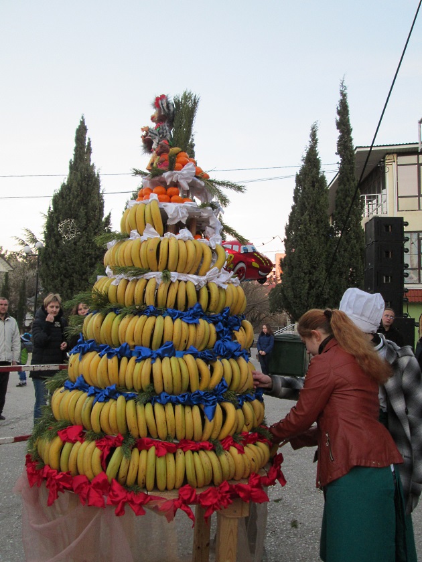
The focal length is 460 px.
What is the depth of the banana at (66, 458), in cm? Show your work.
Opposite edges: (68, 442), (62, 472)
Actual size ≈ 15.2 cm
Apparent size = sqrt((68 - 62)^2 + (472 - 442)^2) = 31 px
Distance from the camera = focal length * actual size / apparent size = 460 * 15.2 / 31 = 225.5 cm
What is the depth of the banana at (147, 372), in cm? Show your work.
Opposite edges: (147, 358), (145, 391)
Actual size ≈ 16.6 cm
Apparent size = sqrt((147 - 145)^2 + (391 - 358)^2) = 33 px
Distance from the camera = focal length * actual size / apparent size = 460 * 16.6 / 33 = 231.4 cm
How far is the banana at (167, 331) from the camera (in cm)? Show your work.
Opposite edges: (168, 316), (167, 341)
Actual size ≈ 13.3 cm
Apparent size = sqrt((168 - 167)^2 + (341 - 316)^2) = 25 px
Distance from the camera = focal length * actual size / apparent size = 460 * 13.3 / 25 = 244.7 cm
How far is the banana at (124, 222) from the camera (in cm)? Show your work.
Opposite edges: (127, 208), (127, 234)
Actual size ≈ 16.0 cm
Apparent size = 234 - 208 = 26 px
Distance from the camera = focal length * actual size / apparent size = 460 * 16.0 / 26 = 283.1 cm
